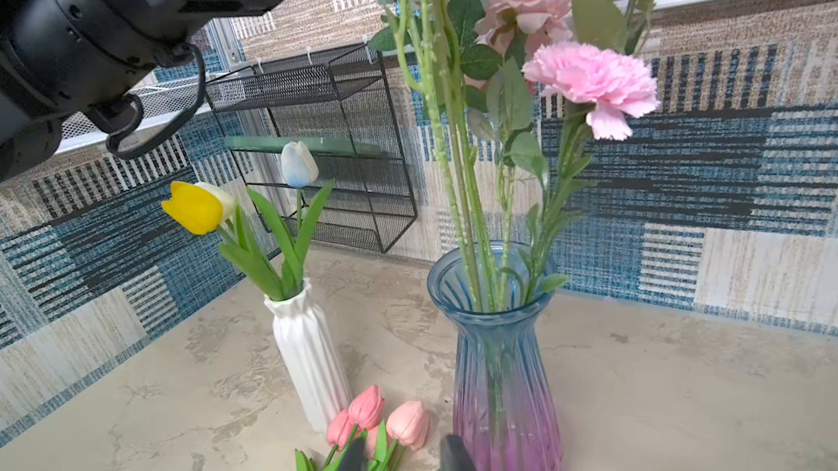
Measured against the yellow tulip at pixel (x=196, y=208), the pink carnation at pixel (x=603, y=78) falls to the right in the image.
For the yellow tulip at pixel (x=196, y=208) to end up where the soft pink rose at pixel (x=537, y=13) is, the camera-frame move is 27.6 cm to the right, 14.0 cm up and 2.1 cm back.
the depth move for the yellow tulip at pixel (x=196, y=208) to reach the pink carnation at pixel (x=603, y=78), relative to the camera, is closer
